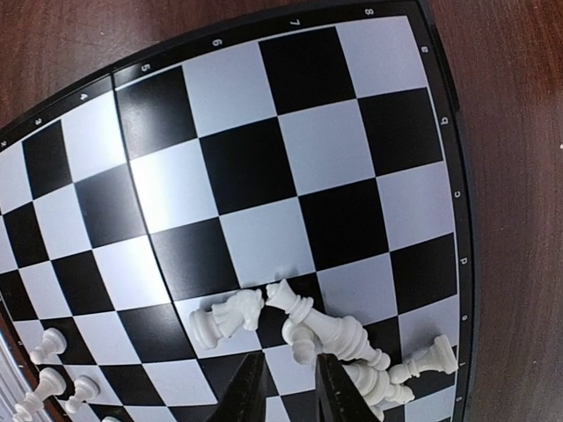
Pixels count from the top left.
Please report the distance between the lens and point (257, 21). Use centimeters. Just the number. 10.3
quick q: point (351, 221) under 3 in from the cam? nope
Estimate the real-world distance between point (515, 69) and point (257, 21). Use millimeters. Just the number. 140
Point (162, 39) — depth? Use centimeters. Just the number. 11.7
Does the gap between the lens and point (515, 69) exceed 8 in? nope
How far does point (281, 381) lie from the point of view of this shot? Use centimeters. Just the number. 12.8
